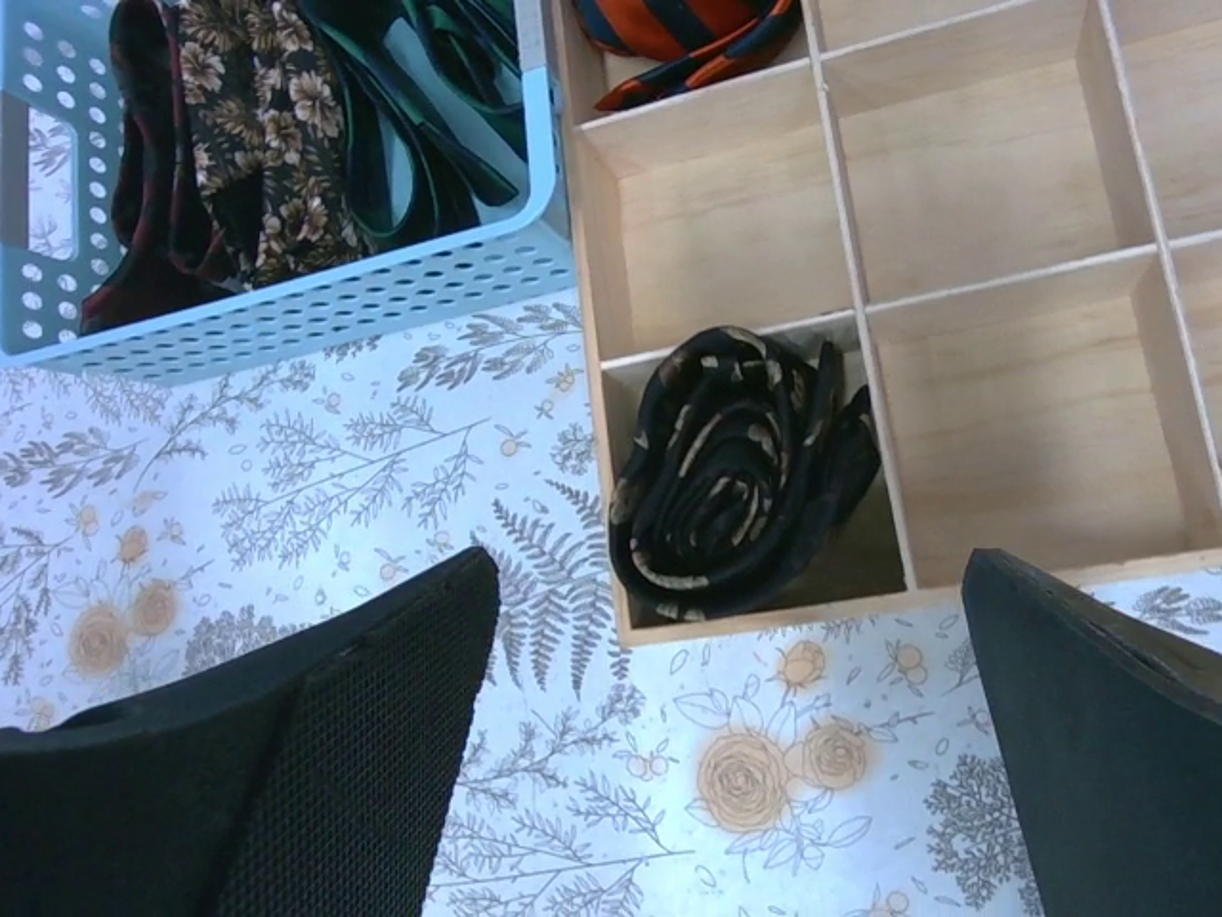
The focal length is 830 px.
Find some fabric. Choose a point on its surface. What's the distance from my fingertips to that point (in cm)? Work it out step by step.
Where the fingertips would meet: pixel (732, 570), depth ≈ 14.9 cm
Fabric: pixel (749, 469), depth ≈ 30.3 cm
Ahead = object depth − fingertip depth = 30.3 − 14.9 = 15.4 cm
Right of the fingertips ≈ 0.5 cm
Down from the fingertips ≈ -1.8 cm
Total distance = √(ahead² + right² + down²) = √(15.4² + 0.5² + (-1.8)²) = 15.5 cm
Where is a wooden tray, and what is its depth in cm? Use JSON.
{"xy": [1142, 220], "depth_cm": 30.2}
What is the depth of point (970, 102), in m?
0.360
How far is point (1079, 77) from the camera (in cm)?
34.8
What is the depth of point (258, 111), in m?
0.389
